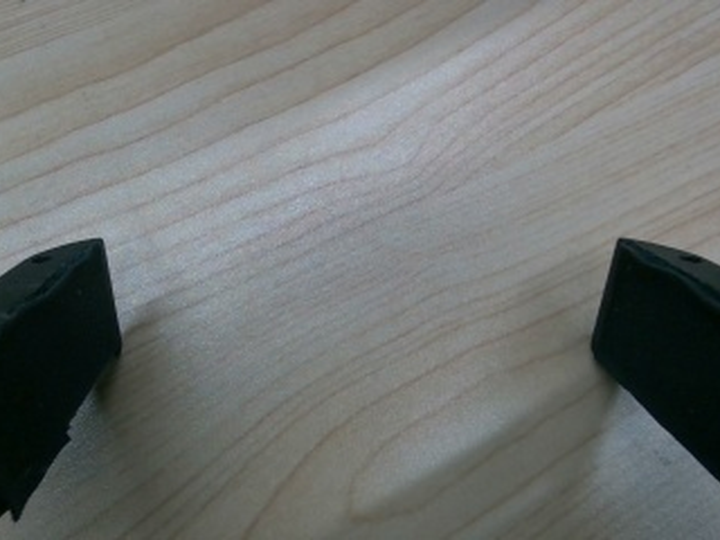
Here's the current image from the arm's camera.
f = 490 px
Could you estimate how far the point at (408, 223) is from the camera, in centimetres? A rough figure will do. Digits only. 11
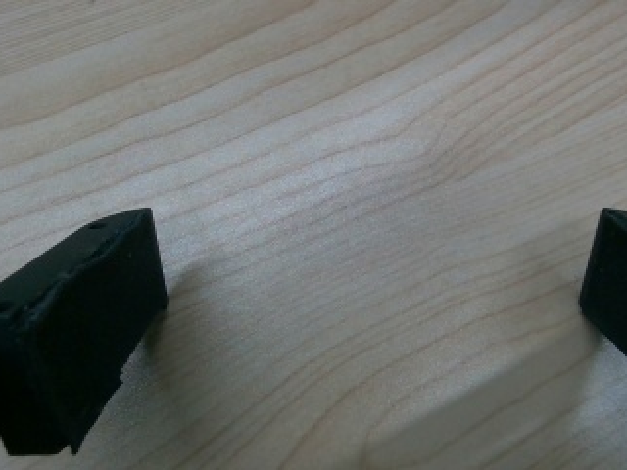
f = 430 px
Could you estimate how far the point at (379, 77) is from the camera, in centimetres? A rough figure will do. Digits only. 12
